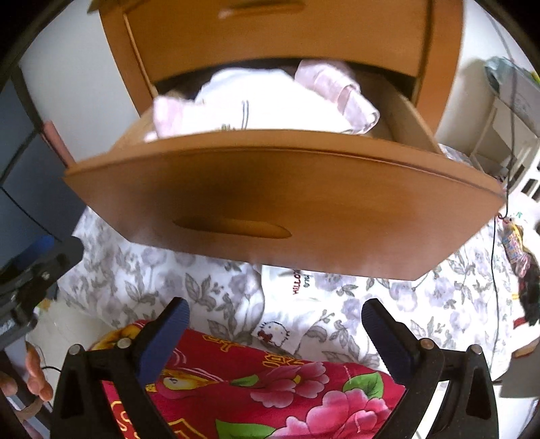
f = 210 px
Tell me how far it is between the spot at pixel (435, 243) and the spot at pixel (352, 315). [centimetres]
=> Straight line: 20.5 centimetres.
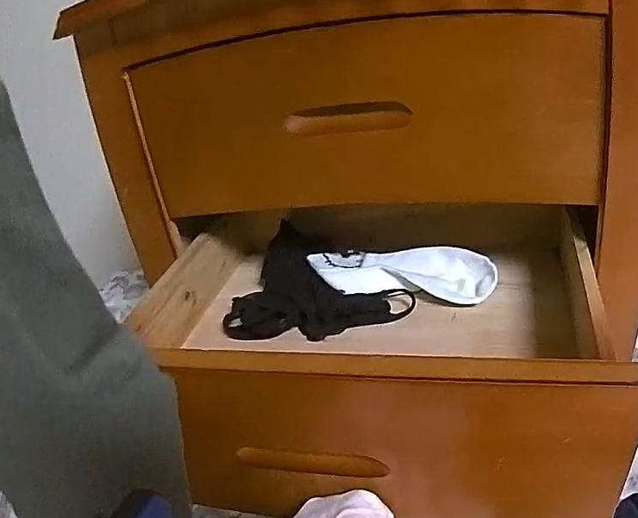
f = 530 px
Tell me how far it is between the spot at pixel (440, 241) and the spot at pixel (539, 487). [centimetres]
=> Straight line: 31.4 centimetres.
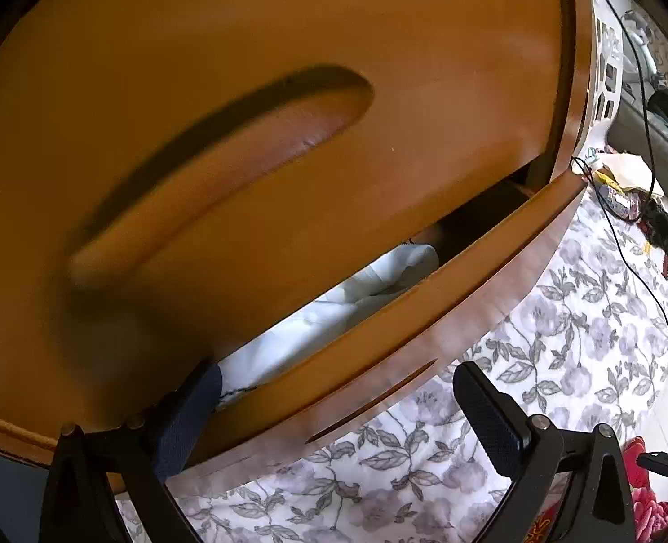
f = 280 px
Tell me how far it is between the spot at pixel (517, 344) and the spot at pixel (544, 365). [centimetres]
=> Straight line: 4.3 centimetres.
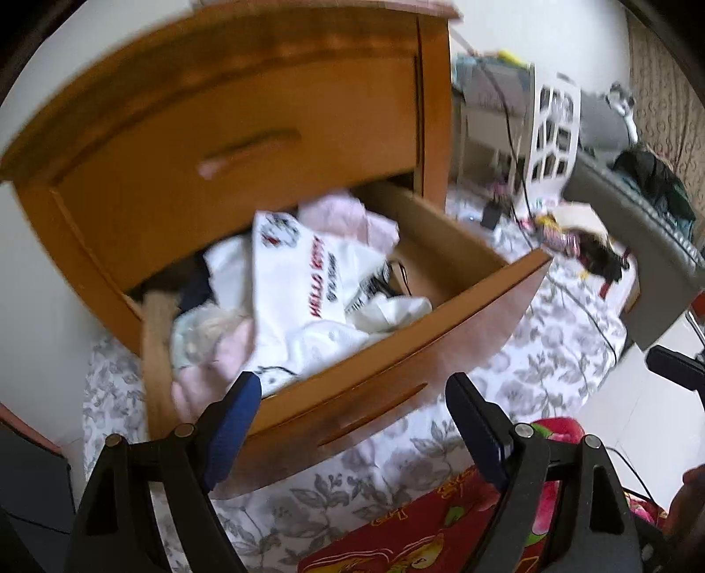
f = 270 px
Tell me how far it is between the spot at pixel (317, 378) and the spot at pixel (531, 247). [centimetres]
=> Straight line: 67.3 centimetres.
